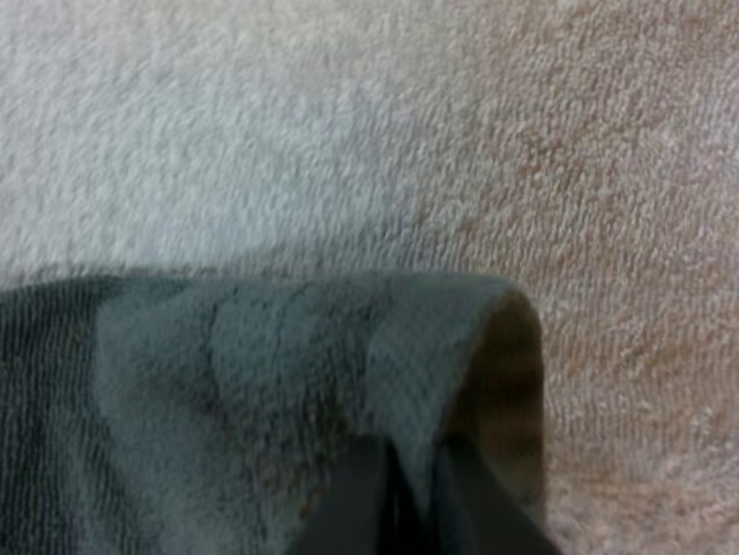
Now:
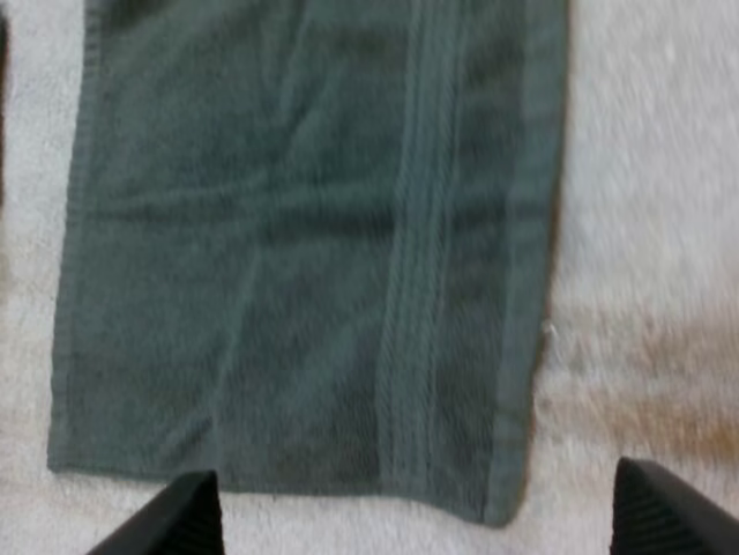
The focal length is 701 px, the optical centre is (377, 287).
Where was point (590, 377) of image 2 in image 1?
out of view
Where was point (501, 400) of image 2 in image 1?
out of view
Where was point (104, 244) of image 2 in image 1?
out of view
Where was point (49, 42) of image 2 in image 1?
out of view
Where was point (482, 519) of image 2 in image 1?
out of view
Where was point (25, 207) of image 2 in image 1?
out of view
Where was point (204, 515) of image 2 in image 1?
on the gripper
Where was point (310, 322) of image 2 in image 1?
out of view
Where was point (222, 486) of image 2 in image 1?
out of view
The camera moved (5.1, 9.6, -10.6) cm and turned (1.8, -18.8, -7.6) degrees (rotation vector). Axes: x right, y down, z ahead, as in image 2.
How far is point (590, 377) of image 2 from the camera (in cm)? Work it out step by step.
In image 1: out of view, so can't triangulate
Estimated depth ≈ 29.1 cm
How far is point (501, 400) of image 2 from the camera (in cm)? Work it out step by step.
In image 1: out of view, so can't triangulate
Estimated depth ≈ 30.6 cm
